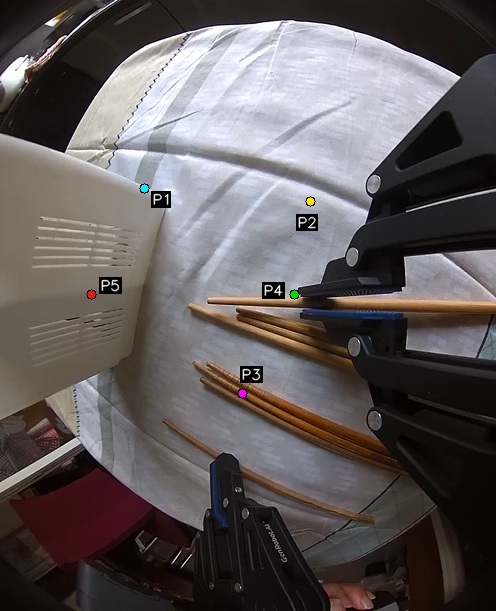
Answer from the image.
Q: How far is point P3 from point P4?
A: 74 mm
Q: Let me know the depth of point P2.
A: 126 mm
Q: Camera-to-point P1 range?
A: 126 mm
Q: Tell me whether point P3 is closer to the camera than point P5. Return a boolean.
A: False
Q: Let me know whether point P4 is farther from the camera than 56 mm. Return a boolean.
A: True
